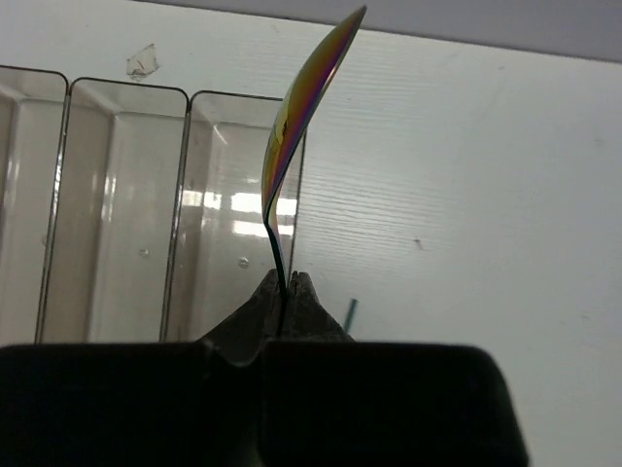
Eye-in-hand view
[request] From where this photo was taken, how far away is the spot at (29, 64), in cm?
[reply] 30.5 cm
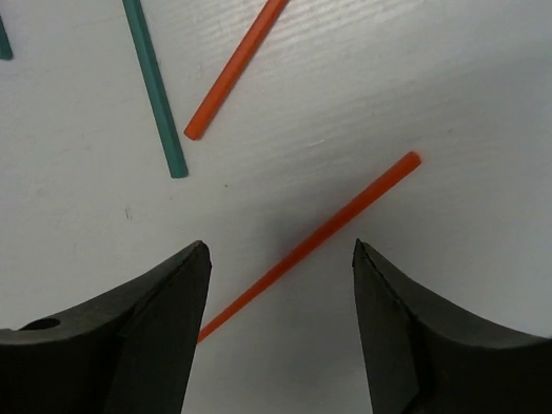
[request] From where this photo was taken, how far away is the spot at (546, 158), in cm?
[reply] 17.5 cm
